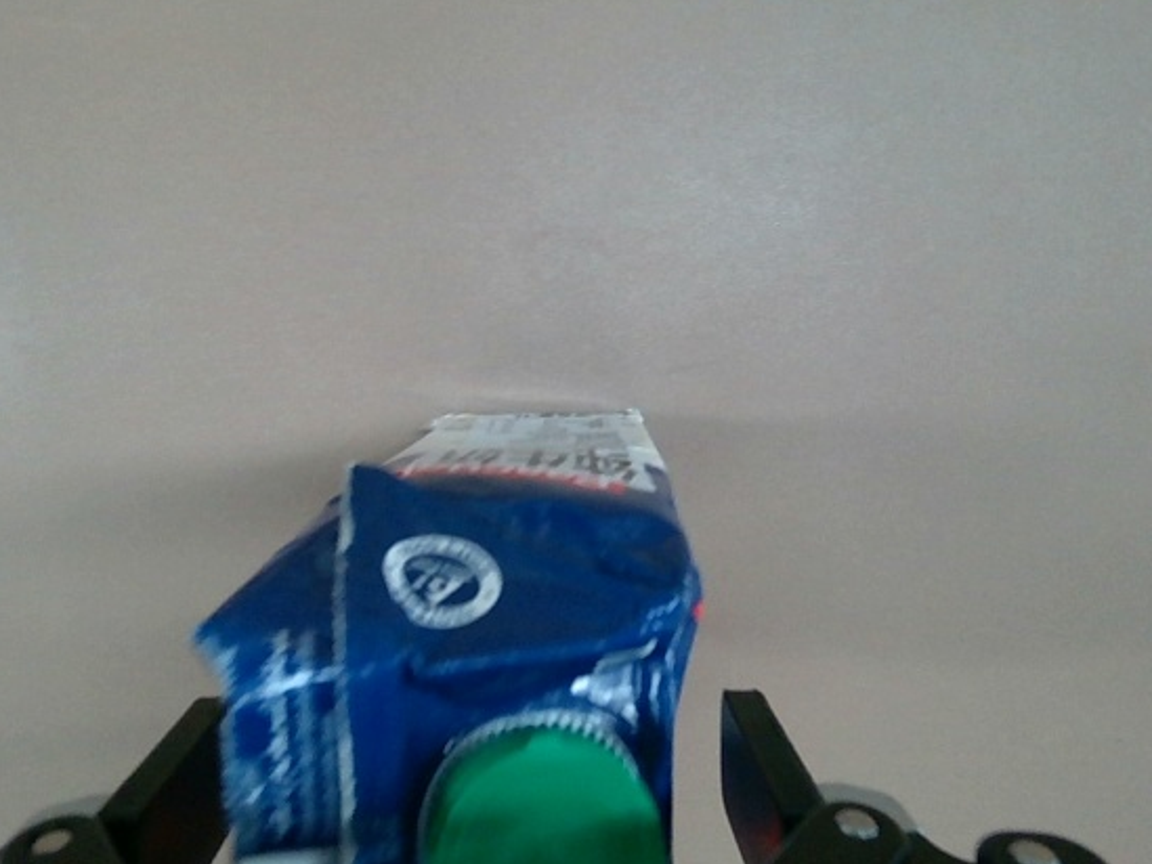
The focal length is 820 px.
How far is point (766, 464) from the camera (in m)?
0.291
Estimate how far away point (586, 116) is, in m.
0.283
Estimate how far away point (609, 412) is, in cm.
29.2
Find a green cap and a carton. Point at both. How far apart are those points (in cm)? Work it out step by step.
Green cap: at (542, 827), depth: about 10.5 cm
Carton: at (489, 619), depth: about 11.4 cm
Offset across the image: about 2.6 cm
Depth offset = 11.4 - 10.5 = 0.9 cm
Total distance = sqrt(offset across the image^2 + depth offset^2) = sqrt(2.6^2 + 0.9^2) = 2.8 cm
